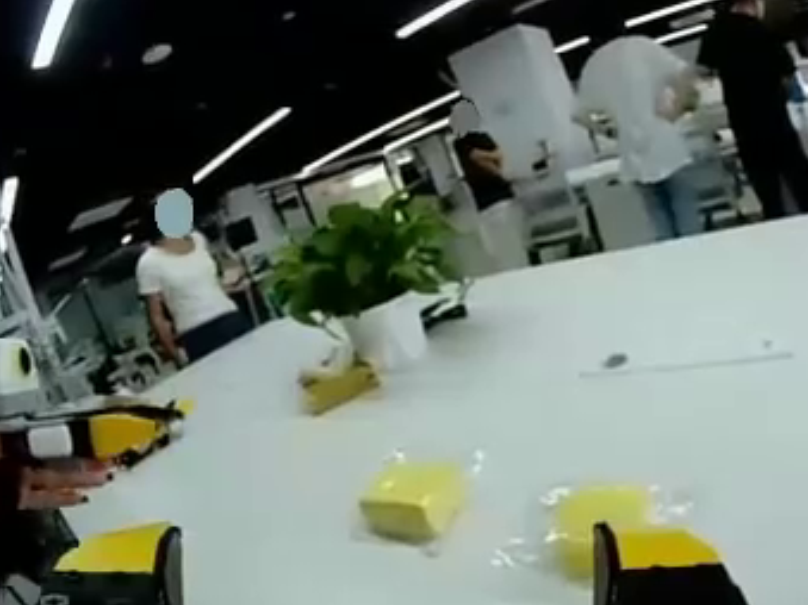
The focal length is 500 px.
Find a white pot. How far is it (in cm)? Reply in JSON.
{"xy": [387, 337], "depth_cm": 93.4}
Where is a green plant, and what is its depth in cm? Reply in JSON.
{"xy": [365, 258], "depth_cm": 88.4}
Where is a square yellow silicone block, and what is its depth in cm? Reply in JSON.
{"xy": [413, 499], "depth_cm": 44.6}
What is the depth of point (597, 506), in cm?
33.9
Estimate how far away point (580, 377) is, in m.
0.631
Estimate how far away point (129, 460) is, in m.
0.994
